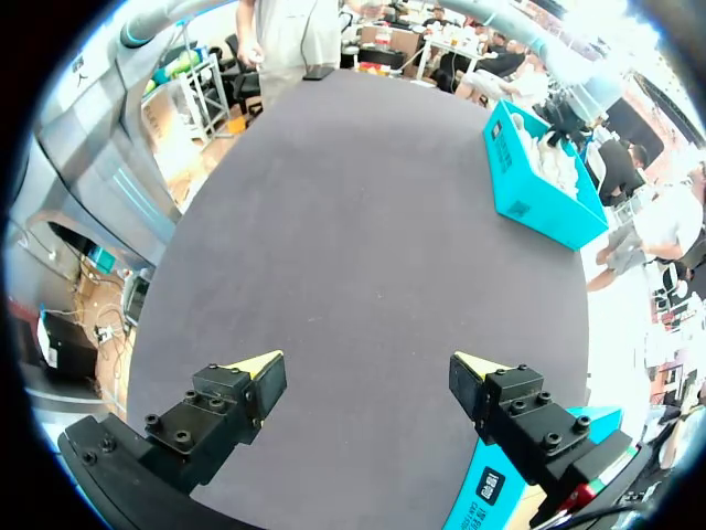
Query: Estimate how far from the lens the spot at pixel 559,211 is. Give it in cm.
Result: 36.4 cm.
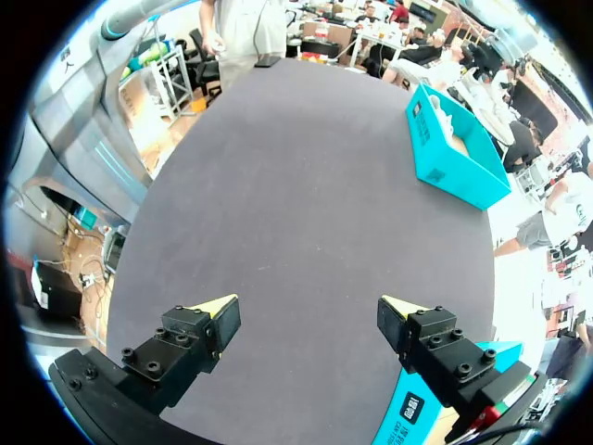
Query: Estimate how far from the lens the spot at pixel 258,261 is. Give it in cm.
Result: 32.8 cm.
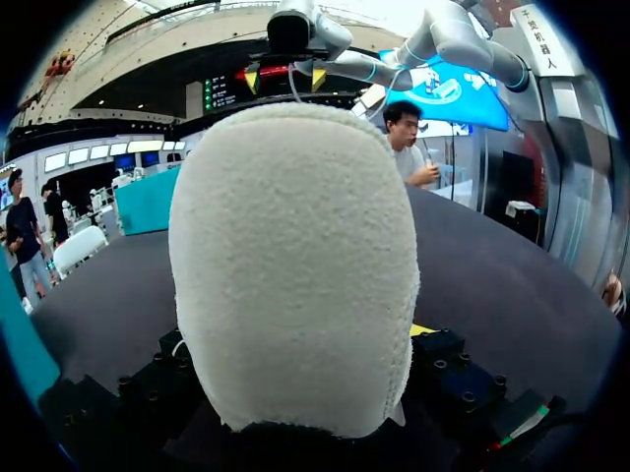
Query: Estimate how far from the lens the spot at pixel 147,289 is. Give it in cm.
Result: 18.8 cm.
